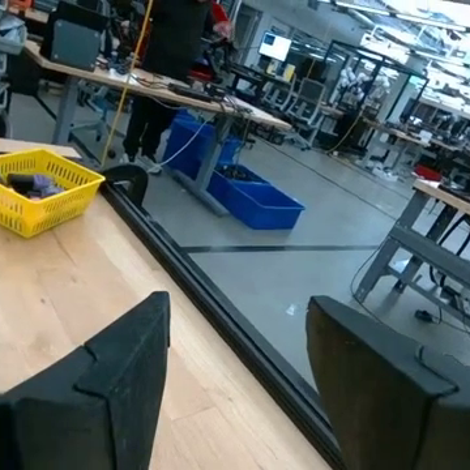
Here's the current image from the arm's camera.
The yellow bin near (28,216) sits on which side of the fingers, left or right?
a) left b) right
a) left
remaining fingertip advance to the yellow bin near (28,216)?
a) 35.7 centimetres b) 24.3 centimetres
a) 35.7 centimetres
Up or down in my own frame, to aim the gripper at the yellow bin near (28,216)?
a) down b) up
a) down
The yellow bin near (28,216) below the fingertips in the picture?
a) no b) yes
a) no
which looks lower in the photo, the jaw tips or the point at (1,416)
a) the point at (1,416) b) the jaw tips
a) the point at (1,416)
